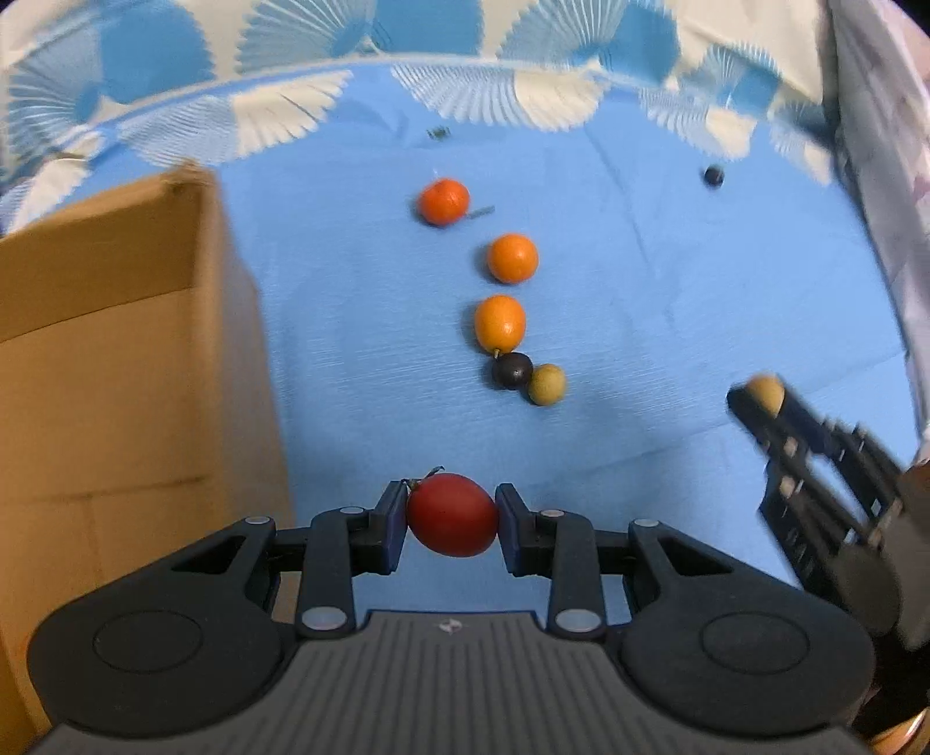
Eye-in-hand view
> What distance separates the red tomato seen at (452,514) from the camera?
12.6 cm.
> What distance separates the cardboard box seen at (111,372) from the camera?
22.0 cm.
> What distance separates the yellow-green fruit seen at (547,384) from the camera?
27.4 cm.
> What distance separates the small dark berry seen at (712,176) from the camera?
39.4 cm.
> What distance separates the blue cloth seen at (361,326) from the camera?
28.8 cm.
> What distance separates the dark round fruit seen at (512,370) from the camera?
27.4 cm.
